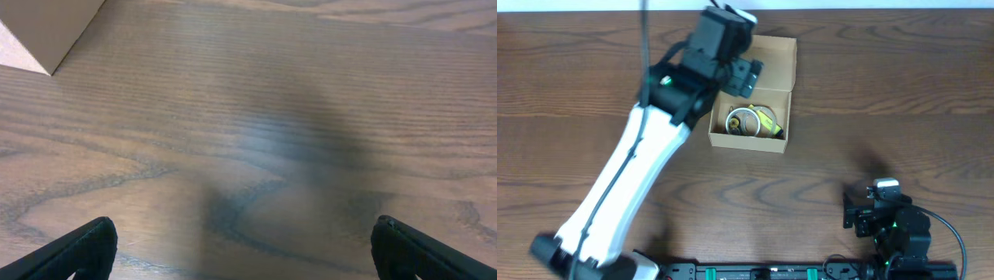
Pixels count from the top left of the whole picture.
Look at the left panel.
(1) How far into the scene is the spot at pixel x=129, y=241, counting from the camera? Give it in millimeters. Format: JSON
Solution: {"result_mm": 165}
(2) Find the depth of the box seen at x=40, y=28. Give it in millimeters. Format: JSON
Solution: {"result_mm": 199}
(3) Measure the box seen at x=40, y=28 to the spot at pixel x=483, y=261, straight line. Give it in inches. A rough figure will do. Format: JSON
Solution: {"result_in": 14}
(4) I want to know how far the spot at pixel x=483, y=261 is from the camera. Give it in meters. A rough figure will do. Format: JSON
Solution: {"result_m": 0.17}
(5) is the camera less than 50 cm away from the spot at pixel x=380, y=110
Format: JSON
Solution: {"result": true}
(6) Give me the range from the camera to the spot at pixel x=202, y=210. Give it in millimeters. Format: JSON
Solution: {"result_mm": 177}
